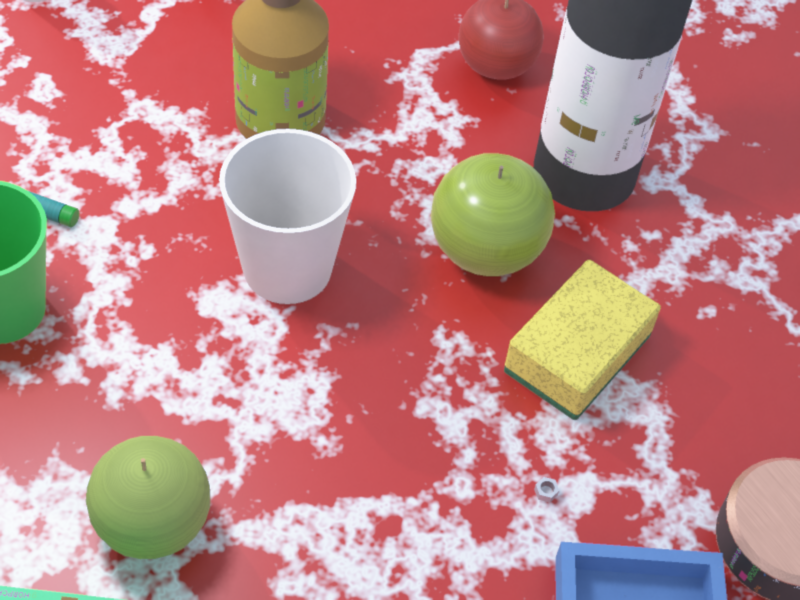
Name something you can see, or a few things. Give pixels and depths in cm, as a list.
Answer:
- sponge (581, 339): 91.0 cm
- cup (287, 198): 96.1 cm

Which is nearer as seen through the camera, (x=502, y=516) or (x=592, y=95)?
(x=502, y=516)

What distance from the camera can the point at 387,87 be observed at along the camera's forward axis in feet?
3.54

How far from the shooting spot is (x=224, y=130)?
3.417 feet

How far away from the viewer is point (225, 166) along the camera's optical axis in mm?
900

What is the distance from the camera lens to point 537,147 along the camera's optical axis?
102.4 centimetres

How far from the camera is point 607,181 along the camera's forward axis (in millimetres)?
994

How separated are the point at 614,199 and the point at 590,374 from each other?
17.2cm

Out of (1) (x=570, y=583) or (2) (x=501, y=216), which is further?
(2) (x=501, y=216)

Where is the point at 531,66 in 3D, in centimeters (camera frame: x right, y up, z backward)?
(9.9, 17.6, -107.6)

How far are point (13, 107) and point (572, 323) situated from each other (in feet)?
1.44

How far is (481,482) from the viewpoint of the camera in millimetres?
885

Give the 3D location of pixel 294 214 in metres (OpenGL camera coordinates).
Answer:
(-0.072, 0.058, -0.971)

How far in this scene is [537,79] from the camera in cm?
109.4

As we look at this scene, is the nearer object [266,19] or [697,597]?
[697,597]

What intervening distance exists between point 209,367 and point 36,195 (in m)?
0.18

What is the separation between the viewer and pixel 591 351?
905mm

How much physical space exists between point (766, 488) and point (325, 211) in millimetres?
334
